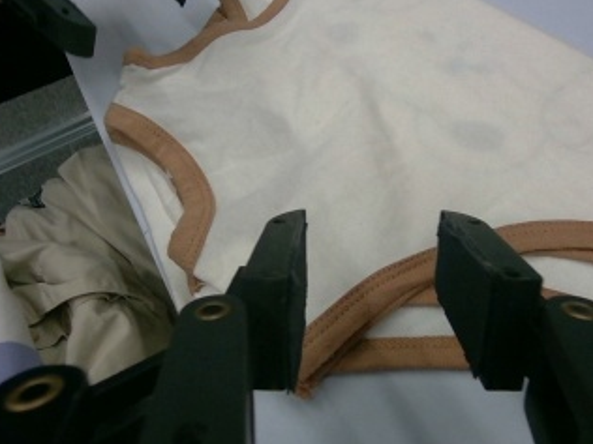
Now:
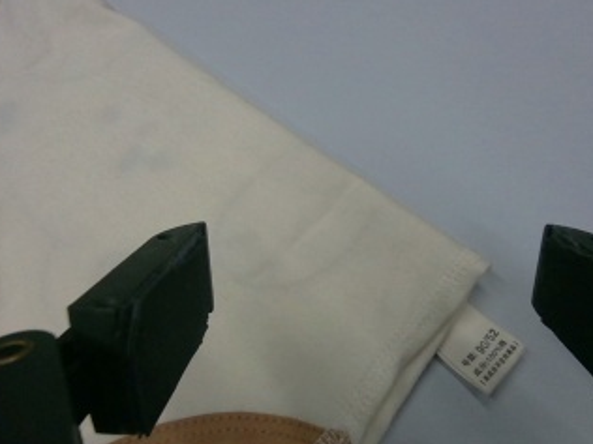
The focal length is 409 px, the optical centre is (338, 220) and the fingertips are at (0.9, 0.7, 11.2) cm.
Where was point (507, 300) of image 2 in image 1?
out of view
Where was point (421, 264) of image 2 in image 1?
out of view
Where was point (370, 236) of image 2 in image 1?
out of view
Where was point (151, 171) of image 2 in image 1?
[477, 73]
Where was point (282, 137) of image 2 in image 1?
[583, 59]
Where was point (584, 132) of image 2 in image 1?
out of view
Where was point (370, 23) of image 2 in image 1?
out of view
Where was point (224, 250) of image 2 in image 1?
[551, 127]
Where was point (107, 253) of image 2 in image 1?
[460, 122]
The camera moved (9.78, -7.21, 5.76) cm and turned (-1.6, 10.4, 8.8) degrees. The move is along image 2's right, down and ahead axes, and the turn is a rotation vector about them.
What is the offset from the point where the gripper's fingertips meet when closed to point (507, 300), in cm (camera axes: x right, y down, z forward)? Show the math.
In image 1: out of view, so can't triangulate
Depth: about 13.3 cm
Right of the camera = (x - centre x) * depth / focal length = (507 - 338) * 13.3 / 409 = 5.5 cm
Down from the camera = (y - centre y) * depth / focal length = (300 - 220) * 13.3 / 409 = 2.6 cm
From the fingertips = (right, down, depth) - fingertips = (5.5, 2.6, 13.3) - (0.9, 0.7, 11.2) = (4.6, 1.9, 2.1) cm
Between the fingers? no
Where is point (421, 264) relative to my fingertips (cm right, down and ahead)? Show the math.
In image 1: out of view, so can't triangulate
Depth: about 13.7 cm
Right of the camera = (x - centre x) * depth / focal length = (421 - 338) * 13.7 / 409 = 2.8 cm
Down from the camera = (y - centre y) * depth / focal length = (264 - 220) * 13.7 / 409 = 1.5 cm
From the fingertips = (right, down, depth) - fingertips = (2.8, 1.5, 13.7) - (0.9, 0.7, 11.2) = (1.9, 0.8, 2.5) cm
Between the fingers? no
